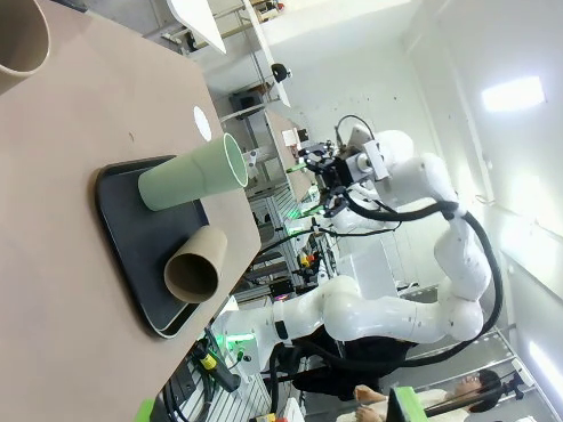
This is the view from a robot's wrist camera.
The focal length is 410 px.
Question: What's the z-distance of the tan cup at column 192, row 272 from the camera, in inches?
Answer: 27.1

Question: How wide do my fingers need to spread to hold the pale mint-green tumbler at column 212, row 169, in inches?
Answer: 2.9

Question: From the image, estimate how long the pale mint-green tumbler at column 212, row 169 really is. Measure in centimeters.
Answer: 17.3

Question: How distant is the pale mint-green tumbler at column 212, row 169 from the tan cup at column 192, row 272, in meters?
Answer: 0.191

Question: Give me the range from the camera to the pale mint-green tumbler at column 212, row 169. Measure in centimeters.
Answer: 58.3

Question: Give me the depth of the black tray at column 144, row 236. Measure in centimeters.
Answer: 61.1

